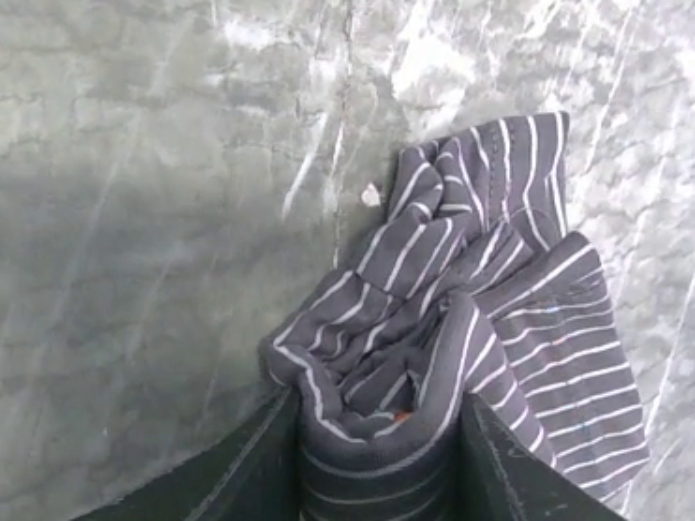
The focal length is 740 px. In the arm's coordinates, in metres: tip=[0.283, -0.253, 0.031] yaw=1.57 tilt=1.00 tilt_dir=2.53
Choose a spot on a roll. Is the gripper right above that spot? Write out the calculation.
Roll: at (431, 373)
Going straight down, the gripper lands at: (380, 406)
Offset right in the picture: about 0.010 m
Offset up in the picture: about 0.006 m
Picture right, in the arm's axes = (cos(yaw), sin(yaw)) = (cos(1.57), sin(1.57)) = (0.001, 1.000)
Picture up, in the arm's axes = (-sin(yaw), cos(yaw)) = (-1.000, 0.001)
Move = offset right * picture right + offset up * picture up = 0.010 * (0.001, 1.000) + 0.006 * (-1.000, 0.001) = (-0.006, 0.010) m
Target = tip + move = (0.283, -0.253) + (-0.006, 0.010) = (0.277, -0.243) m
Distance to move = sqrt((-0.006)^2 + 0.010^2) = 0.012 m
Lined up (within 0.02 m)? 0.012 < 0.02, so yes
